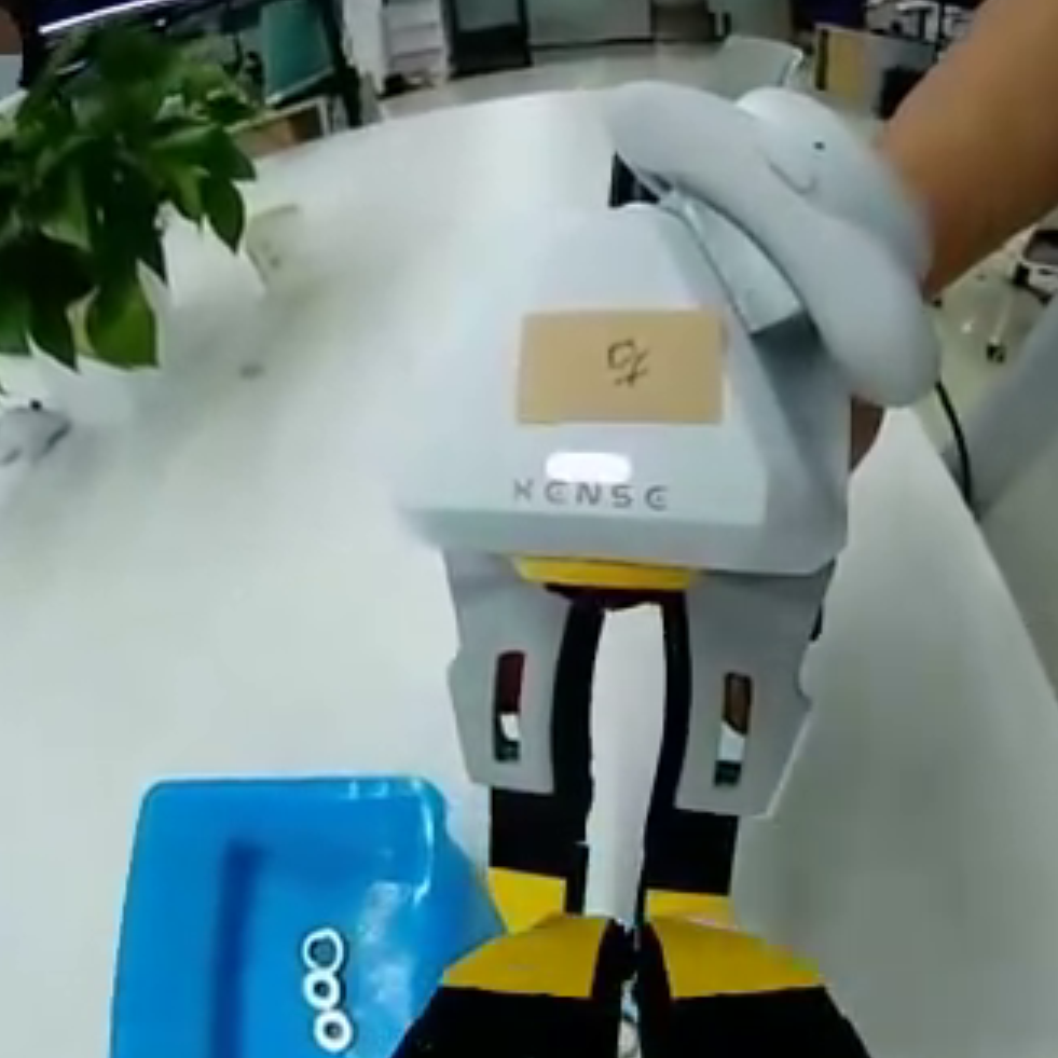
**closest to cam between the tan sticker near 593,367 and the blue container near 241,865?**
The tan sticker.

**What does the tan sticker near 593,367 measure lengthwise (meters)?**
0.025 m.

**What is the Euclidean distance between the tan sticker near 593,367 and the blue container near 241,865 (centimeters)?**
25.4 cm.

